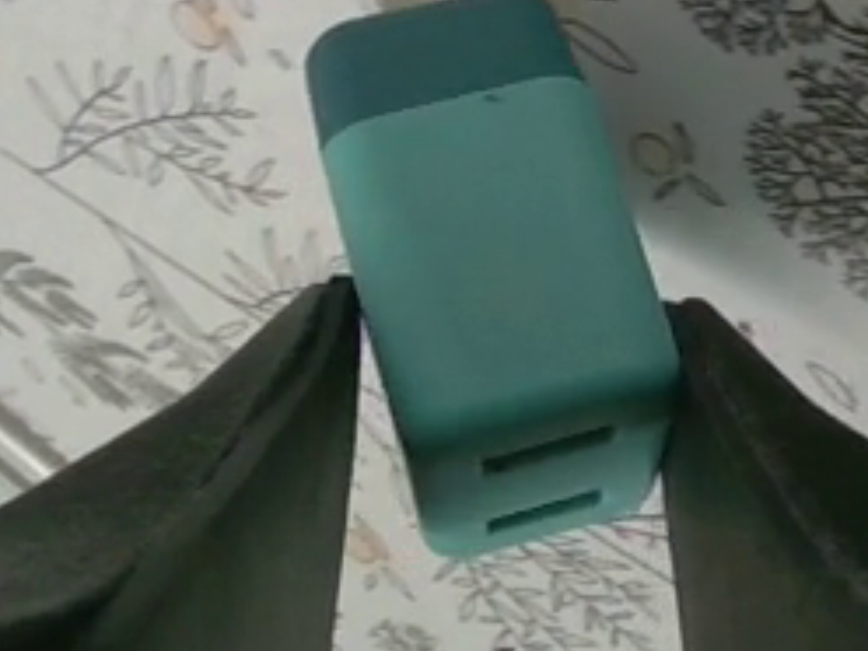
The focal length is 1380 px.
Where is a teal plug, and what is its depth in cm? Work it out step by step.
Pixel: (463, 187)
Edges: (427, 4), (574, 526)
Size in the image = sqrt((574 - 427)^2 + (526 - 4)^2) = 542 px
Real size: about 5.5 cm
Depth = focal length * real size / size in the image = 1380 * 5.5 / 542 = 14.0 cm
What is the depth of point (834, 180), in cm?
15.0
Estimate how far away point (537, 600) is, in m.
0.22
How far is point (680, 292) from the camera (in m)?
0.17
